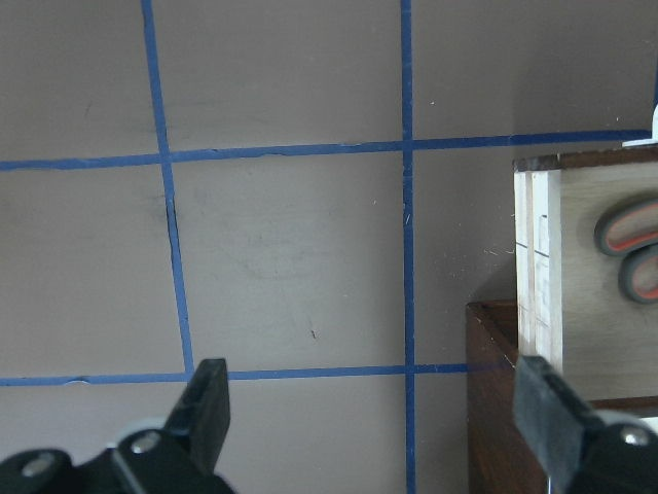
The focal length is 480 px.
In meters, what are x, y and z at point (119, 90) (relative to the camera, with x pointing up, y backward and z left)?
(0.150, -0.461, 0.209)

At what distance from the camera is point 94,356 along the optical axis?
520 mm

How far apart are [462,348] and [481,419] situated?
0.073 m

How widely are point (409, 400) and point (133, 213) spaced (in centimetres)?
35.1

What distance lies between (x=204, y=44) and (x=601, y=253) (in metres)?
0.389

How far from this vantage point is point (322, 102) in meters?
0.460

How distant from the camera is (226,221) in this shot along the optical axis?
1.594ft

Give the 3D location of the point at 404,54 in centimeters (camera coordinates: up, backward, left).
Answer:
(18.0, -45.0, -6.3)

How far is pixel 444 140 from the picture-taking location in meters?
0.466

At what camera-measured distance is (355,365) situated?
51.6 centimetres

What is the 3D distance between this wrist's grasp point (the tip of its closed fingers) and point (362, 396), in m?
0.385

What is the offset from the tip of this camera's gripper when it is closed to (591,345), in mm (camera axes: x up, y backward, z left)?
(-38, -211, -185)

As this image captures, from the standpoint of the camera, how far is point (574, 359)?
0.372 metres

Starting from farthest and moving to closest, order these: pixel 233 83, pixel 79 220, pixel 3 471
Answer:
pixel 79 220 > pixel 233 83 > pixel 3 471

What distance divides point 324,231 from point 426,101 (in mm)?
159

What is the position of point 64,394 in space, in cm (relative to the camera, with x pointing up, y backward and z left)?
(-16.4, -53.0, 30.2)

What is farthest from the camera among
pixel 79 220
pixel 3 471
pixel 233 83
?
pixel 79 220

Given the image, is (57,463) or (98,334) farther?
(98,334)

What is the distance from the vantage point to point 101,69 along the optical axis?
0.457 metres

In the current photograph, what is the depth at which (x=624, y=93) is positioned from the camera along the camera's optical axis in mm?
453

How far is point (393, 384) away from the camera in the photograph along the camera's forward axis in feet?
1.704

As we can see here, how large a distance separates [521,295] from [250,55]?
0.323m

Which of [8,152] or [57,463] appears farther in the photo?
[8,152]

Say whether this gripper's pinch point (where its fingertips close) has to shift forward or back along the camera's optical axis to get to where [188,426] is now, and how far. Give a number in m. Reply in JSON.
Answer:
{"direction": "back", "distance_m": 0.050}

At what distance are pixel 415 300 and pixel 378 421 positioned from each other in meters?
0.145

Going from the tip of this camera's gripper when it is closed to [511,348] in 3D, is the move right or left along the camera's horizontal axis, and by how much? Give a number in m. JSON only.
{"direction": "right", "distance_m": 0.130}
